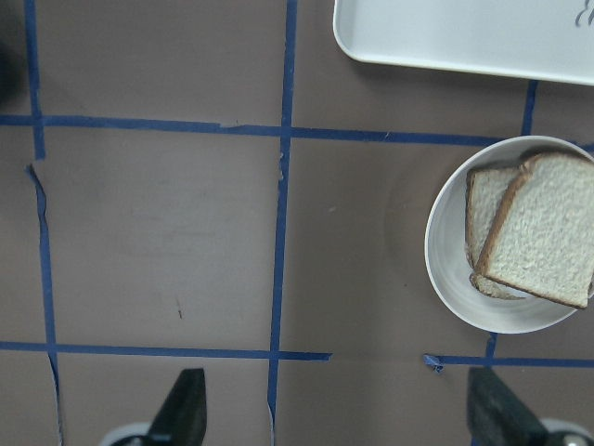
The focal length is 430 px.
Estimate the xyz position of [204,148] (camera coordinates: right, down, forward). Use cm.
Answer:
(-9.5, -7.3, 42.5)

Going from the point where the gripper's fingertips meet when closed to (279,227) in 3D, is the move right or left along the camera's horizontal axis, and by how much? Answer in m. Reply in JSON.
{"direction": "left", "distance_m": 0.034}

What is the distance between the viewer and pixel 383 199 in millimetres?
441

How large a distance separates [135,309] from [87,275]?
2.38 inches

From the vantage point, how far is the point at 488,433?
13.0 centimetres

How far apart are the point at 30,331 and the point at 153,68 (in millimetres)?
309

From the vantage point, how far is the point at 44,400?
480 mm

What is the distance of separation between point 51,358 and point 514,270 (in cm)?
49.3

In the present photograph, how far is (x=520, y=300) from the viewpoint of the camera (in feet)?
1.536

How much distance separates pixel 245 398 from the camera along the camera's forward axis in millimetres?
486

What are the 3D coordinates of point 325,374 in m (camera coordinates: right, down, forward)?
(0.027, 0.171, 0.483)

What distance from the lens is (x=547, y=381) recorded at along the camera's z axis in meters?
0.494

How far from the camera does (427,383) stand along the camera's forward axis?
48.9 centimetres

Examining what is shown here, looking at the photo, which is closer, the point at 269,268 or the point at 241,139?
the point at 241,139

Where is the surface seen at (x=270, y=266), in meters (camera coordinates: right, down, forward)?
(-0.032, 0.046, 0.453)

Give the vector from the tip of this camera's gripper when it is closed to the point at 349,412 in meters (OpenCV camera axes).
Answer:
(0.044, 0.160, 0.333)

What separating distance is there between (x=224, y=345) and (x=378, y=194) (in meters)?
0.233

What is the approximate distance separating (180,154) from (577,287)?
407 mm

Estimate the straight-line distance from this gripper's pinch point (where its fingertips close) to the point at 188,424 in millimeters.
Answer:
57

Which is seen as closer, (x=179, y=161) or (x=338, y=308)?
(x=179, y=161)

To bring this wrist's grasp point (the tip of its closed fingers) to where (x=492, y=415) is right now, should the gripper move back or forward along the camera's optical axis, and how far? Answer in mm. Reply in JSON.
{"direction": "back", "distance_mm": 33}

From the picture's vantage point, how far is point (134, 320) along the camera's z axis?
46.2cm

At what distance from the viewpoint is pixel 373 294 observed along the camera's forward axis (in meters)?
0.464

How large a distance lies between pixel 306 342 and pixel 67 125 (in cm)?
33.0
